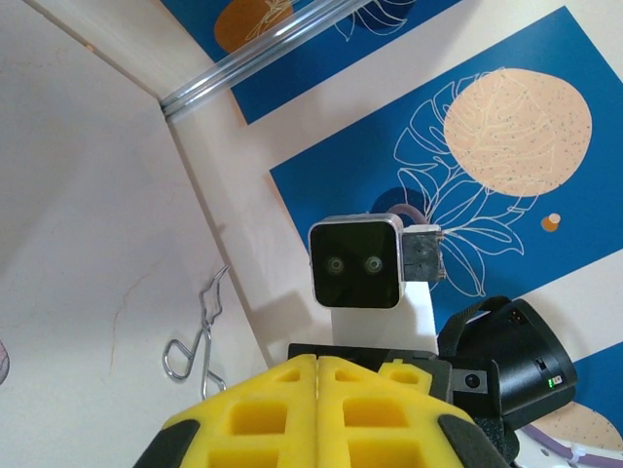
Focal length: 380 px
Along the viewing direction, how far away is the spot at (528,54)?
68.0 centimetres
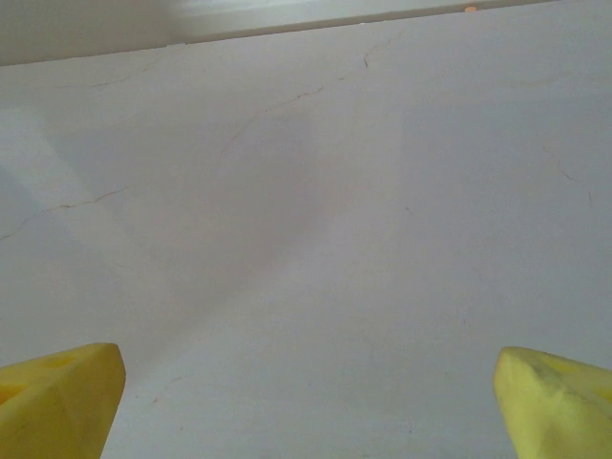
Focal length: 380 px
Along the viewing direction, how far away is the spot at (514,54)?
28.9 centimetres
